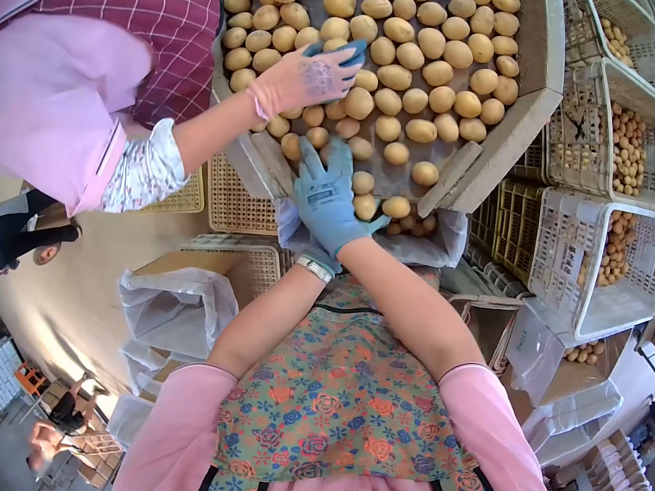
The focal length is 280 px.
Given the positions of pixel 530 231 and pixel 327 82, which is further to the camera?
pixel 530 231

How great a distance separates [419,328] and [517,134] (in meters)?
0.325

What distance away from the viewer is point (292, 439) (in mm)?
205

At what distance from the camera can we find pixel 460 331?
0.315 meters

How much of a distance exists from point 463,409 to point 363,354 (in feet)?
0.490

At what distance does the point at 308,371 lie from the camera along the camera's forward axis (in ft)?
1.025

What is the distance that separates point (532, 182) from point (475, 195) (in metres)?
0.562

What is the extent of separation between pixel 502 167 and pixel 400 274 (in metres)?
0.233

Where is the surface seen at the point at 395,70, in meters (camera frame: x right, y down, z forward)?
(0.105, -0.277, 0.370)

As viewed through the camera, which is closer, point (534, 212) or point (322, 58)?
point (322, 58)

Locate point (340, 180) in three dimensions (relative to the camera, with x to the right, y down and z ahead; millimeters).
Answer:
(20, -104, 440)

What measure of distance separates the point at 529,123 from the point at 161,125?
517mm

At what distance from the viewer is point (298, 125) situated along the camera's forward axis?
0.488 meters

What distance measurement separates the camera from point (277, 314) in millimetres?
416

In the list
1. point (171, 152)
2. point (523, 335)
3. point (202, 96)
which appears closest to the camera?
point (171, 152)

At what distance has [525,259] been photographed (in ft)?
2.541

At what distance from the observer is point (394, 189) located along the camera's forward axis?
0.520 meters

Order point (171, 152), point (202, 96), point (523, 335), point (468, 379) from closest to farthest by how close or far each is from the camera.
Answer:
point (468, 379), point (171, 152), point (202, 96), point (523, 335)

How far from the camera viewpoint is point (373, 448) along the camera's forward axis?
0.186m

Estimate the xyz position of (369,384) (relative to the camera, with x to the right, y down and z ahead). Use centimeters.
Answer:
(4.6, 15.3, 28.0)

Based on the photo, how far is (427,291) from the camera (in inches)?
14.29

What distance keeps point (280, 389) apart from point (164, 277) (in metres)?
0.780
